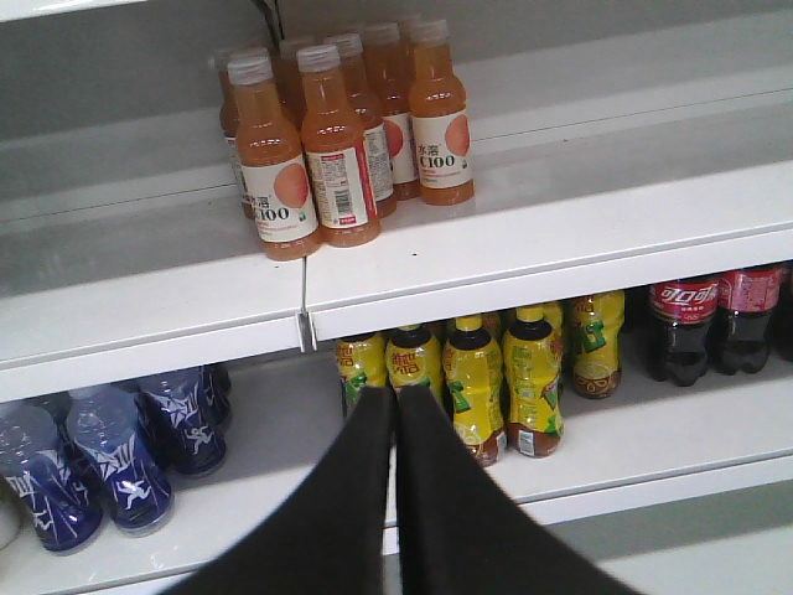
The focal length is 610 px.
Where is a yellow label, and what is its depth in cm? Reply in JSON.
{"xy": [362, 358], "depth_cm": 72.7}
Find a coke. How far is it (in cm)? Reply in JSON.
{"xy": [682, 303], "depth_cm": 75.8}
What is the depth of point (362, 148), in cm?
61.6
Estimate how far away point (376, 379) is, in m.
0.744
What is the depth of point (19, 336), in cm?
57.8
